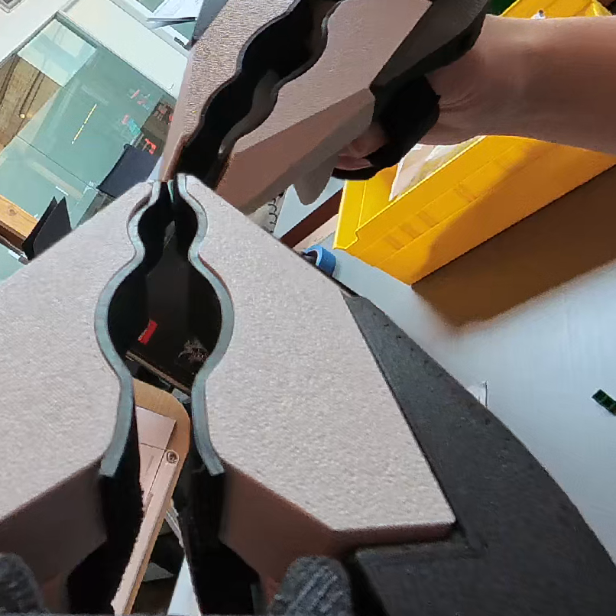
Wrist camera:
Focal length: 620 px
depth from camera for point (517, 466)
8.0 cm.

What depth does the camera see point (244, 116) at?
19.9 cm.

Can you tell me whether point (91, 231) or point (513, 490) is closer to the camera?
Point (513, 490).

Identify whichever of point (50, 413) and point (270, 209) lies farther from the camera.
Point (270, 209).

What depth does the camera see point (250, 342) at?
8.9 cm.

